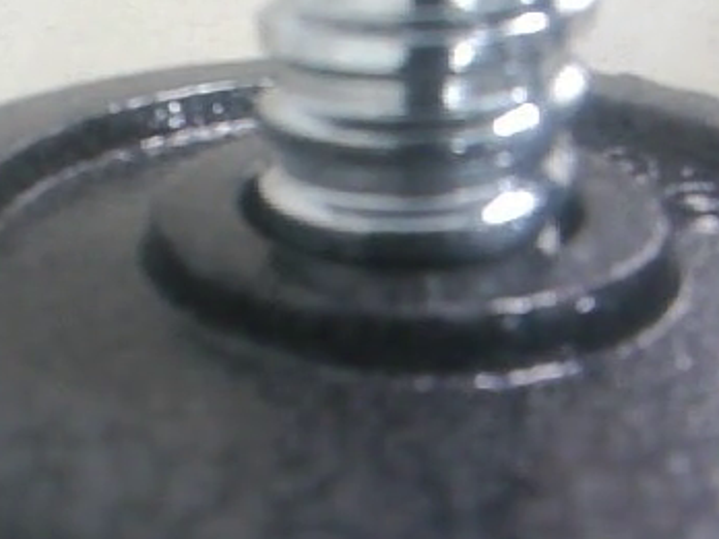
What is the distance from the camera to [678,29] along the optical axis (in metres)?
0.24

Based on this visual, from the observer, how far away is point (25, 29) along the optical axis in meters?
0.27

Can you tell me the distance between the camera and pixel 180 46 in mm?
258

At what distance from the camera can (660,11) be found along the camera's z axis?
0.800 ft

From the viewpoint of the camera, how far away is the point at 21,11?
0.27 metres

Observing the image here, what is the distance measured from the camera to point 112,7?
0.862ft

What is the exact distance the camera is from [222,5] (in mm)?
258

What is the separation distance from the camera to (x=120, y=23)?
0.859ft

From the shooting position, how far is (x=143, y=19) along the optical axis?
26.1 cm
